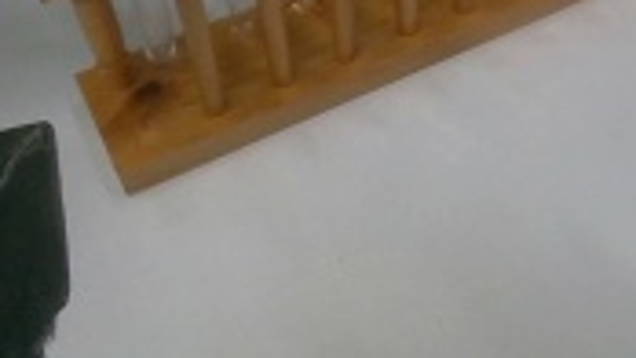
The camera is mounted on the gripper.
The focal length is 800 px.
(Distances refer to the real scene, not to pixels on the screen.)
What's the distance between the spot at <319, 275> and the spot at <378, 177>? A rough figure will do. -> 5 centimeters
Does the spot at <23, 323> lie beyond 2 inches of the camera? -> yes
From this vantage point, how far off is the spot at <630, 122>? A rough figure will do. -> 32 centimeters
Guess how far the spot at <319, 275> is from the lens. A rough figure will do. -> 29 centimeters
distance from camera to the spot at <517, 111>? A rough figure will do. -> 33 centimeters
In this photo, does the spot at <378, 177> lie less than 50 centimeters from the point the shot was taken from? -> yes
